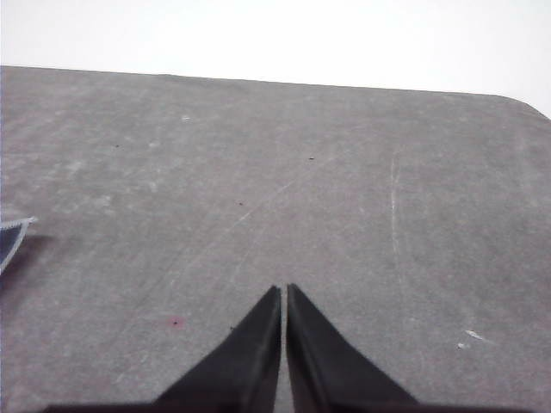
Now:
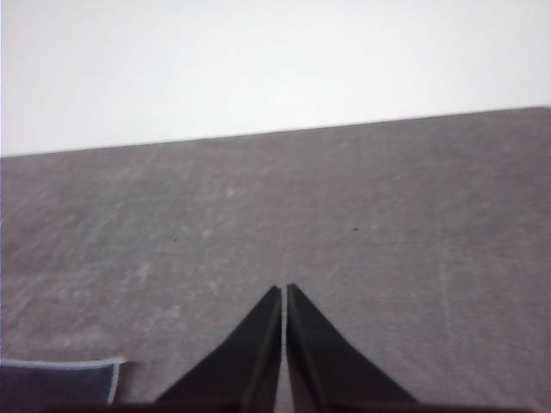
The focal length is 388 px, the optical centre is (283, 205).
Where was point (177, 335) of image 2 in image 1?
[104, 219]
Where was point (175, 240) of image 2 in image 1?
[116, 146]
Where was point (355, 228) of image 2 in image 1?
[312, 157]
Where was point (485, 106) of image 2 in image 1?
[445, 87]
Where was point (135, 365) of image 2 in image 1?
[48, 239]
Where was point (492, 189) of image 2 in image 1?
[446, 144]
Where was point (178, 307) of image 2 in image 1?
[109, 197]
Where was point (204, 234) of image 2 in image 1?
[150, 145]
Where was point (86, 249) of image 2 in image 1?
[13, 142]
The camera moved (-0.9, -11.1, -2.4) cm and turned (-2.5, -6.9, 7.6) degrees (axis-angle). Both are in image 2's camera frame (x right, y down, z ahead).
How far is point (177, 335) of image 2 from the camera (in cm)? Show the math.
Same point in image 1: (104, 219)
Lens distortion: small
Without the rotation = (104, 219) rotated by (2.5, 6.9, -7.6) degrees = (160, 221)
Shift in y = 221 - 335 = -114 px
Pixels from centre = 221 - 205 = 16 px
Depth = (focal length * move down - pixels from centre * move ahead) / shift = (388 * (-11.1) - 16 * (-2.4)) / (-114) = (-4306.8 - (-38.4)) / (-114) = -4268.4 / (-114) = 37.4 cm
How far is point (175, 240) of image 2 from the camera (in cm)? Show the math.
Same point in image 1: (116, 146)
Lens distortion: small
Without the rotation = (116, 146) rotated by (2.5, 6.9, -7.6) degrees = (161, 150)
Shift in y = 150 - 240 = -90 px
Pixels from centre = 150 - 205 = -55 px
Depth = (focal length * move down - pixels from centre * move ahead) / shift = (388 * (-11.1) - (-55) * (-2.4)) / (-90) = (-4306.8 - 132) / (-90) = -4438.8 / (-90) = 49.3 cm
